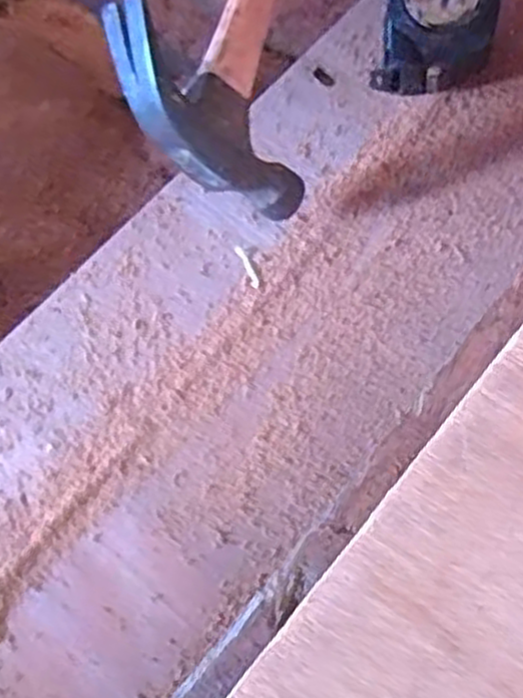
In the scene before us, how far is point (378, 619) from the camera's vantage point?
0.212m

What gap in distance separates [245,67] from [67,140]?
0.358 m

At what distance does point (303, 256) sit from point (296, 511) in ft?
0.416

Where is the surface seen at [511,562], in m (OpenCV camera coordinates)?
(0.070, 0.059, 0.213)

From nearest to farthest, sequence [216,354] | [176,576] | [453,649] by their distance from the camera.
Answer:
[453,649] → [176,576] → [216,354]

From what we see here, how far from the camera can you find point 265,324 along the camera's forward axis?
0.378 metres

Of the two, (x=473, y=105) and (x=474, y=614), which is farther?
(x=473, y=105)

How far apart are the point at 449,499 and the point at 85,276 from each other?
0.237 metres

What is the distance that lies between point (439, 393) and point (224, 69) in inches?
7.17

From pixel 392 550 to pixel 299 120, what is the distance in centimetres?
27.6

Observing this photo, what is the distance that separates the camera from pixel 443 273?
38.1 cm

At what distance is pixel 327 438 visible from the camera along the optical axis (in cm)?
35.0

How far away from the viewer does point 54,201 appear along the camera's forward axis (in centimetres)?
64.4

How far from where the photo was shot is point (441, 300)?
0.374 metres

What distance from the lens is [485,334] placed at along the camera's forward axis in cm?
25.6

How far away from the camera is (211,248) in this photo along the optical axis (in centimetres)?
40.0

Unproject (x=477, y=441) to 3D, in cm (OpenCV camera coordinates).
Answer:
(6.4, 2.7, 23.0)

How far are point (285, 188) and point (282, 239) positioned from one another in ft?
0.117

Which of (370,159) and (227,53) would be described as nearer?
(227,53)

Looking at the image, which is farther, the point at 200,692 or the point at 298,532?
the point at 298,532

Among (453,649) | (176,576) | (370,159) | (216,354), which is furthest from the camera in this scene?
(370,159)

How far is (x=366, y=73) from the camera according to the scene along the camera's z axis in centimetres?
44.3

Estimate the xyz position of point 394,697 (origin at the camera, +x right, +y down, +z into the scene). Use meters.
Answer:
(0.035, 0.092, 0.203)
